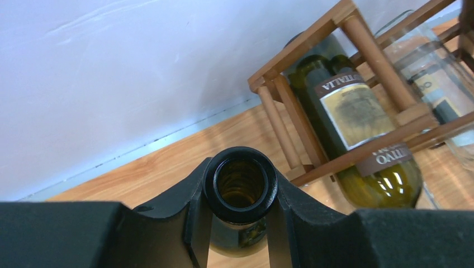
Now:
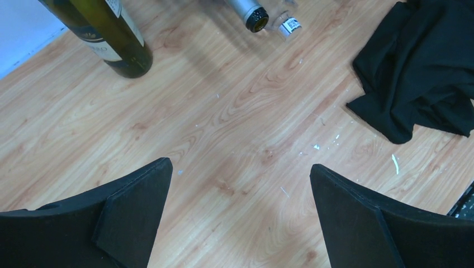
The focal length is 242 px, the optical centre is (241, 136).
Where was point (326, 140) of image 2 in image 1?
out of view
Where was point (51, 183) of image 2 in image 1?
out of view
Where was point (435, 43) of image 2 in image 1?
out of view
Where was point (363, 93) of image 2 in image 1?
out of view
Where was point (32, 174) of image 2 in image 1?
out of view
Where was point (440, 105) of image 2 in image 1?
out of view
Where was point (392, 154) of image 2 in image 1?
out of view
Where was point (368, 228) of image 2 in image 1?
on the gripper
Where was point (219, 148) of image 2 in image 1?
out of view
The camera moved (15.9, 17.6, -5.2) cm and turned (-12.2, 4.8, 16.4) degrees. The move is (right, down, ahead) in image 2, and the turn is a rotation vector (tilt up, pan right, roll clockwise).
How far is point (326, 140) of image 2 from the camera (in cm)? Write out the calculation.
Match in image 1: out of view, so can't triangulate
Depth ≈ 41.3 cm
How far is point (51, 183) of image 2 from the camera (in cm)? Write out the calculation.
Match in image 1: out of view, so can't triangulate
Depth ≈ 39.2 cm
